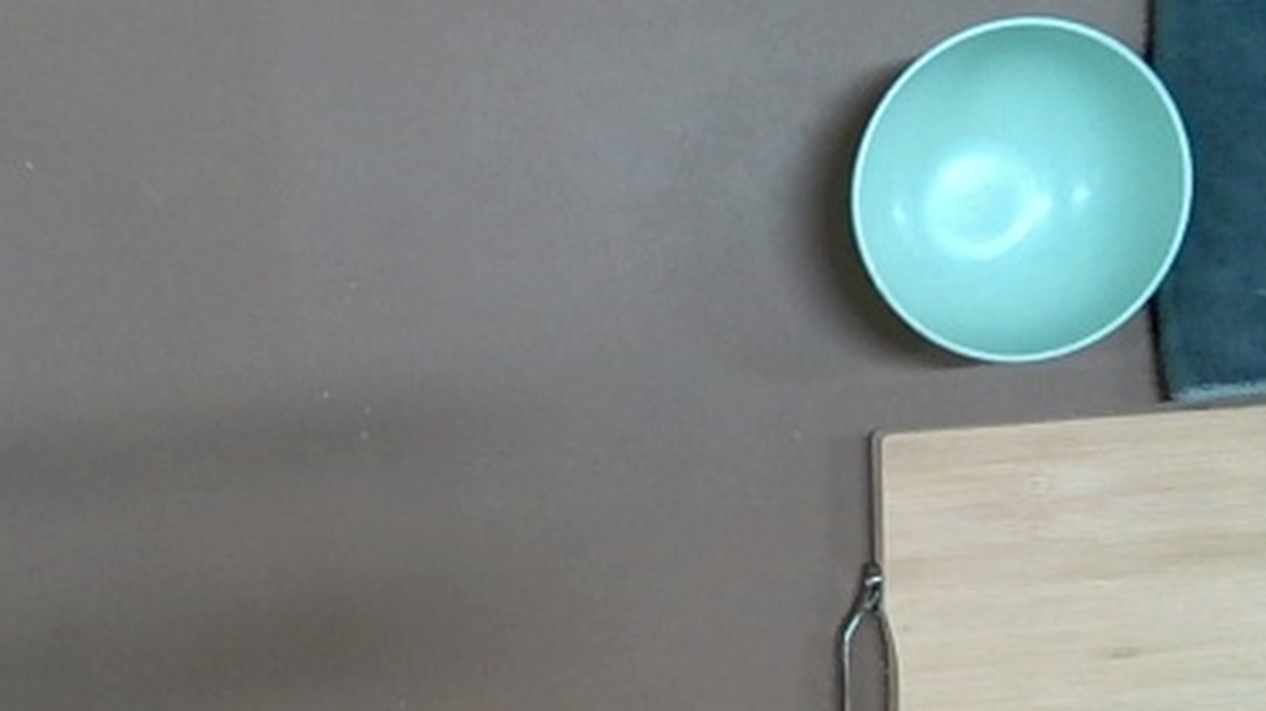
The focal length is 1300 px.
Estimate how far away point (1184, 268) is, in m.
0.556
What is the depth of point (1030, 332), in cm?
52.7
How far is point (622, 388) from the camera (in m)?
0.572
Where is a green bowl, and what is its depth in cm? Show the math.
Position in the image: (1027, 158)
Endpoints: (898, 313), (1144, 68)
Size in the image = sqrt((1144 - 898)**2 + (313 - 68)**2) = 347 px
True size ~ 13.2 cm
Distance from the camera = focal length * true size / size in the image = 1300 * 13.2 / 347 = 49.5 cm
